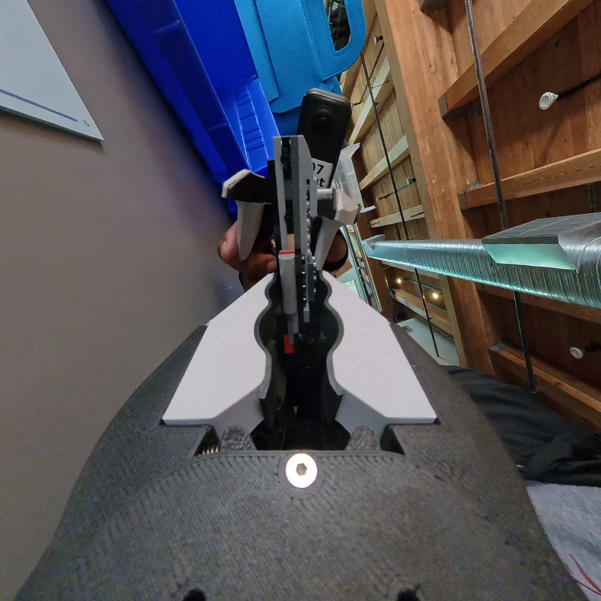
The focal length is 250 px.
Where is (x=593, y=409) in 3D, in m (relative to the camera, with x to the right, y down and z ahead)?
(2.971, 1.104, 2.553)

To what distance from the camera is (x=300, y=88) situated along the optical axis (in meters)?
0.503

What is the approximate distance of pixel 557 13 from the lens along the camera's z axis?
6.005 ft

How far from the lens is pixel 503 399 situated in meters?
0.313

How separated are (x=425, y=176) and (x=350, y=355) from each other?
4221mm

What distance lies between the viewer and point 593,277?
59.33 inches

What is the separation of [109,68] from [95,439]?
0.228 metres

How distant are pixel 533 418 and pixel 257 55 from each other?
0.726m

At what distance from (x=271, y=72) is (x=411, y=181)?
5224 mm

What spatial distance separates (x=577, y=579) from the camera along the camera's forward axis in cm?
16.7

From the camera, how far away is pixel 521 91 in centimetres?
250.9

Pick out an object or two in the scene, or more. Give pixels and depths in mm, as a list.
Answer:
- metal duct [487, 260]: 2371 mm
- blue bin [195, 81]: 231 mm

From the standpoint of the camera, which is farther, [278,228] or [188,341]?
[278,228]

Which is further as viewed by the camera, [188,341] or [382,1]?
[382,1]

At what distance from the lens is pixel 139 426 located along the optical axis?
0.062 meters

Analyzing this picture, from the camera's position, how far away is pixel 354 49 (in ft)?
1.557

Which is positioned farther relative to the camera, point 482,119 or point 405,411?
point 482,119

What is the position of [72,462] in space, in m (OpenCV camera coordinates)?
(-0.069, 0.049, 0.076)
